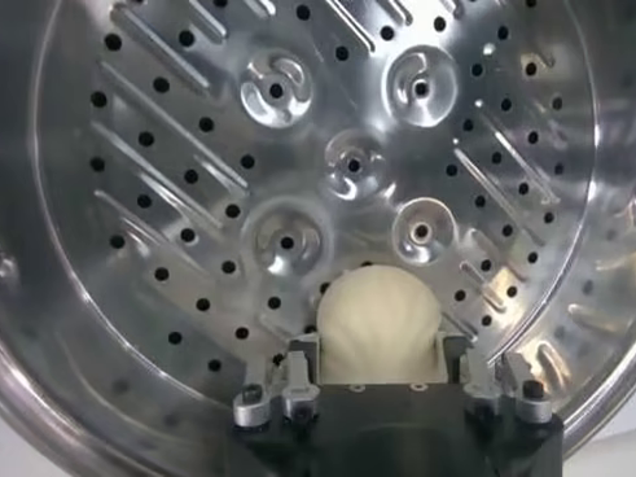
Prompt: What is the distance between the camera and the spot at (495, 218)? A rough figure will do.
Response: 23 centimetres

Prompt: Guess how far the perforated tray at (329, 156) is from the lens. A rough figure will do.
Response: 22 centimetres

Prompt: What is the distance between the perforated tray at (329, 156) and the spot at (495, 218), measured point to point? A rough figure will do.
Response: 10 centimetres

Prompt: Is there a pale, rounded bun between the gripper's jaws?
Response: Yes, a pale, rounded bun is between the jaws.

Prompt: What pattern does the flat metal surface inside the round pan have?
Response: Small round holes and raised ridges

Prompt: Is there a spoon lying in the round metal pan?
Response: No, there is no spoon in the pan.

